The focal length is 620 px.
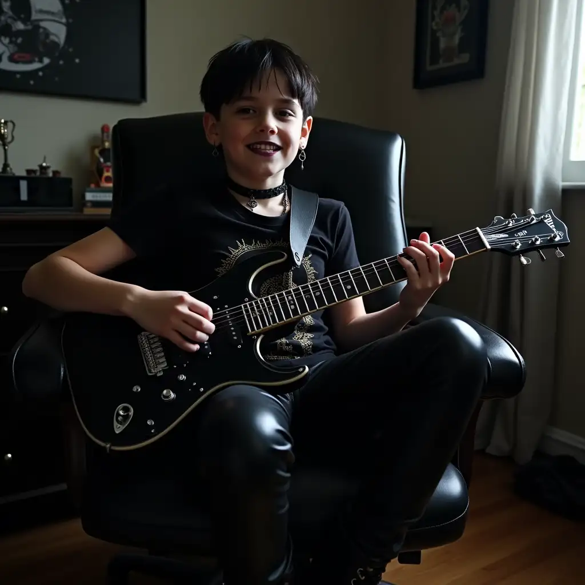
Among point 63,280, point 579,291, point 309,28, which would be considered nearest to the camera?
point 63,280

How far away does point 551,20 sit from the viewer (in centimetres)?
163

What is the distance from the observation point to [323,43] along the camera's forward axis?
229 cm

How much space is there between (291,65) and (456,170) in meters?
1.19

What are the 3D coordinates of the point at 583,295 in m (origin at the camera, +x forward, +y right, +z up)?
(1.75, 0.83, -0.01)

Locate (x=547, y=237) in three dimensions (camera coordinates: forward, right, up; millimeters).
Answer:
(1000, 414, 90)

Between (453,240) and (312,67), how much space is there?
1491 mm

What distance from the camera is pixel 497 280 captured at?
1.82m

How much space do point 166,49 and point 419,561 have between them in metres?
1.70

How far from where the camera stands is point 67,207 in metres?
1.70

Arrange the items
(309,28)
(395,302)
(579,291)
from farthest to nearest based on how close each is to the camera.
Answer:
(309,28) → (579,291) → (395,302)

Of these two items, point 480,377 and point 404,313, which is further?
point 404,313

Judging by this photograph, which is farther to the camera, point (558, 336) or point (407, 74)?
point (407, 74)

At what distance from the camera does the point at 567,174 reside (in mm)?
1812

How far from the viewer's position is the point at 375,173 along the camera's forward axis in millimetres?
1394

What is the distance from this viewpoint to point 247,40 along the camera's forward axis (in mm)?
1133

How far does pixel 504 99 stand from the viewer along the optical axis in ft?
5.93

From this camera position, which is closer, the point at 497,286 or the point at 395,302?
the point at 395,302

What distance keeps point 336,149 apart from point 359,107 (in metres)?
1.11

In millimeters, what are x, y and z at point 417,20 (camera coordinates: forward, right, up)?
(2232, 453, 988)

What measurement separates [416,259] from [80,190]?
1295 millimetres

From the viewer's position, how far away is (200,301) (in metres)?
0.97

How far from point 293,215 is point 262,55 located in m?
0.28
